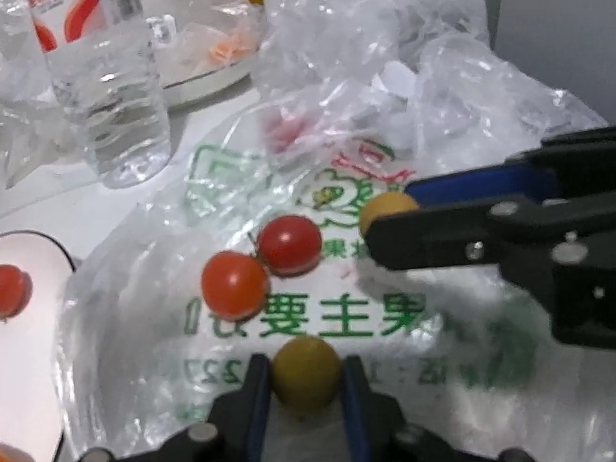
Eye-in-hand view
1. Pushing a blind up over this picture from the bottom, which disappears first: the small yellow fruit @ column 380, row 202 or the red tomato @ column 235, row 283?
the red tomato
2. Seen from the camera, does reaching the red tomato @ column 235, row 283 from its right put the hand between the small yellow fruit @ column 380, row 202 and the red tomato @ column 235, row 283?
yes
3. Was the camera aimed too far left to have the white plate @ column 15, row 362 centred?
no
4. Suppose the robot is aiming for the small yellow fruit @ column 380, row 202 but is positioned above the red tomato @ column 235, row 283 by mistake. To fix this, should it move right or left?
right
